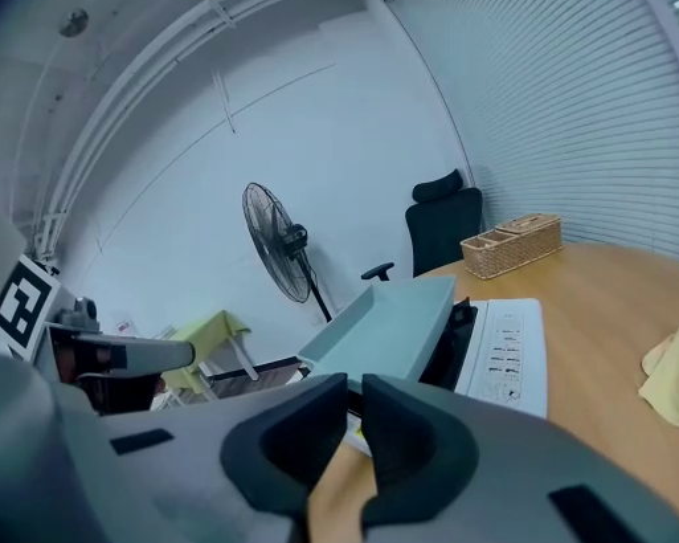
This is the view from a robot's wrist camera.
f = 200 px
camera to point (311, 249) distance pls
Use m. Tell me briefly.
Around 1.45 m.

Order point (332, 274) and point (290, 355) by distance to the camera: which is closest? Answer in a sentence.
Point (332, 274) is nearer the lens.

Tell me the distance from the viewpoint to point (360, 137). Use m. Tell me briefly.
About 1.16 m.

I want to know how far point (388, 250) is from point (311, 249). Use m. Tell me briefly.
Just about 0.55 m.

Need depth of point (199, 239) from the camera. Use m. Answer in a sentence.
It's about 1.50 m away.

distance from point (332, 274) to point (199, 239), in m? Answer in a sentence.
My estimate is 1.16 m.

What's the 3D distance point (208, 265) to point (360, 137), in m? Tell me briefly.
About 1.55 m.

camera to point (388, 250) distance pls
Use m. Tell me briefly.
Approximately 1.38 m.

